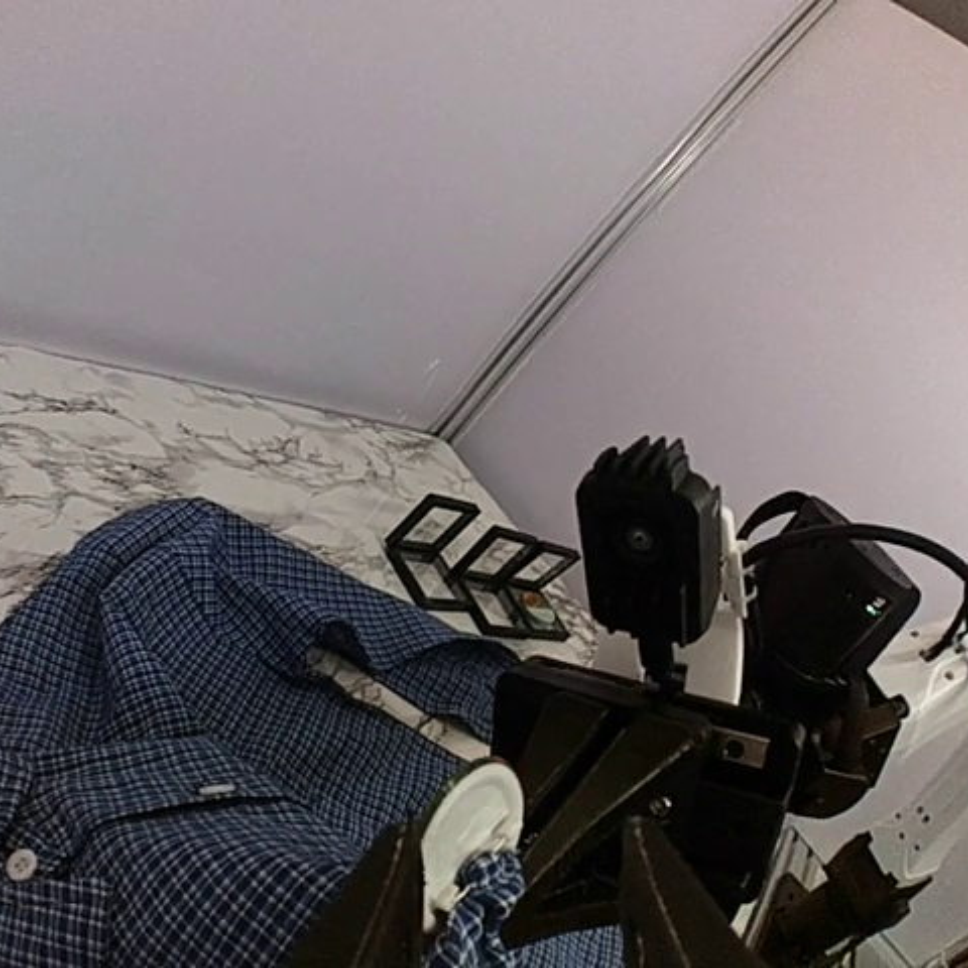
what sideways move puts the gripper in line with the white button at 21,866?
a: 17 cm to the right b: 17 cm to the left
b: 17 cm to the left
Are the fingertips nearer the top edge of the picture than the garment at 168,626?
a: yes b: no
b: no
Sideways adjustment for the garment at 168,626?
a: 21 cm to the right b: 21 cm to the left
b: 21 cm to the left
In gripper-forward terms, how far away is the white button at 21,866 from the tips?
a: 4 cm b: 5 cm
a: 4 cm
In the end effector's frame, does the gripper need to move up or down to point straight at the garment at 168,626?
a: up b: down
b: down
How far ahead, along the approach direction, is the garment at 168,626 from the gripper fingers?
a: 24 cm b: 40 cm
a: 24 cm
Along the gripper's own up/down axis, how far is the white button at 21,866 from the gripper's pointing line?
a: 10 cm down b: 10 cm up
a: 10 cm down
